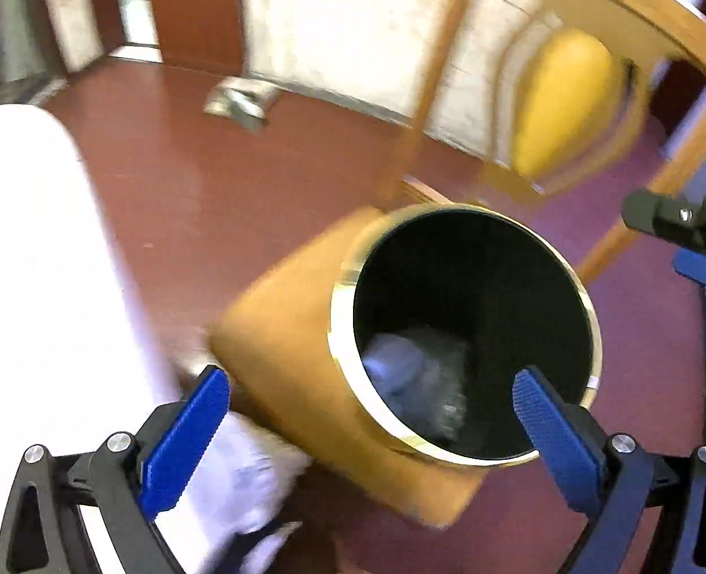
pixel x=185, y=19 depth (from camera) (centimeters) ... 126.4
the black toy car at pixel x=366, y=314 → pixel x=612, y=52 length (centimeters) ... black toy car not visible
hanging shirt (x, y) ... hanging shirt not visible
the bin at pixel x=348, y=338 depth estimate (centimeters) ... 25.1
